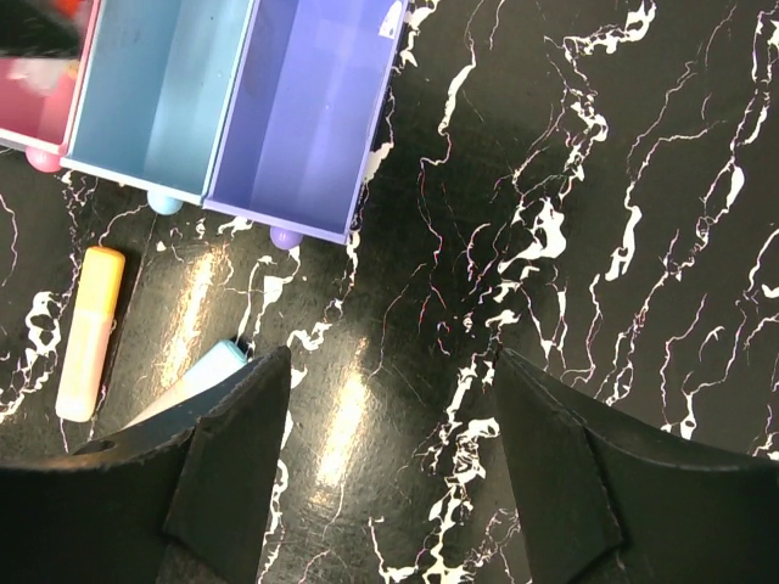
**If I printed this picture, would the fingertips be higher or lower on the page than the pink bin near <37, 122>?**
In the picture, the fingertips appear lower than the pink bin near <37, 122>.

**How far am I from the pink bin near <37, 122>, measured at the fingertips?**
Estimated at 30.8 cm.

